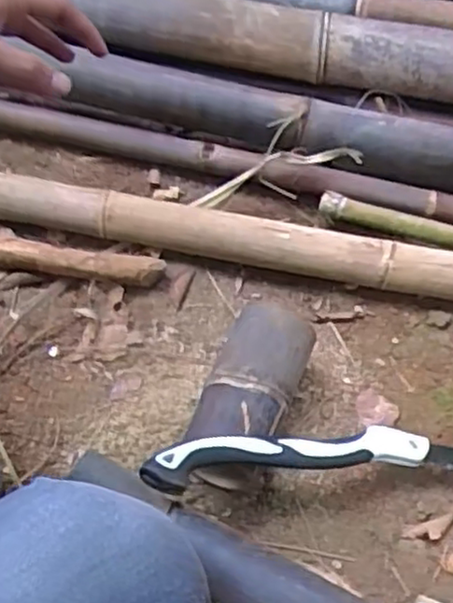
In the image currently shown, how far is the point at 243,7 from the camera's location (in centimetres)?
104.6

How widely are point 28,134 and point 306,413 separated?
24.01 inches

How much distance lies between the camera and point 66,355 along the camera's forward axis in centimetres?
88.9

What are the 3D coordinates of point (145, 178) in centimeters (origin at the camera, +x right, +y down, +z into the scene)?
(-12.2, -18.3, 108.4)

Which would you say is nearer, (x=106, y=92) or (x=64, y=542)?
(x=64, y=542)

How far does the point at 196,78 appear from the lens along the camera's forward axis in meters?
1.044

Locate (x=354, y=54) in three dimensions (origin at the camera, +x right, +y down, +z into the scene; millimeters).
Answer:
(179, -342, 1014)

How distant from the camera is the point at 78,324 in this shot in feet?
2.996

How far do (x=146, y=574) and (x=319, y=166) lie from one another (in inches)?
31.67

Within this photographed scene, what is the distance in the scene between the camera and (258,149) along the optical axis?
104.4cm

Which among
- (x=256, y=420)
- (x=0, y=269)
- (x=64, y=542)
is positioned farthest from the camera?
(x=0, y=269)

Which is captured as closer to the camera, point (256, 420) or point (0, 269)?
point (256, 420)

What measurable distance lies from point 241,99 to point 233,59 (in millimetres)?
69

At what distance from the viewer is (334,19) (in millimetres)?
1035

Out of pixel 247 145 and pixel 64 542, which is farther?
pixel 247 145

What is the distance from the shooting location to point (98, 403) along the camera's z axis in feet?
2.786

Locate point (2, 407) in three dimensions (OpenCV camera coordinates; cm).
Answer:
(-27.0, 12.8, 84.2)

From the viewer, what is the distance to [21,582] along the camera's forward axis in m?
0.283

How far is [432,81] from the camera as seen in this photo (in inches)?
39.22

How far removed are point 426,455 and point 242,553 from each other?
240mm

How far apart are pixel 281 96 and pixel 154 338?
0.402 meters

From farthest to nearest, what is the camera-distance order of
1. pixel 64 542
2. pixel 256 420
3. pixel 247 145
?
pixel 247 145 → pixel 256 420 → pixel 64 542

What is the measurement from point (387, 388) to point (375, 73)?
1.473 feet
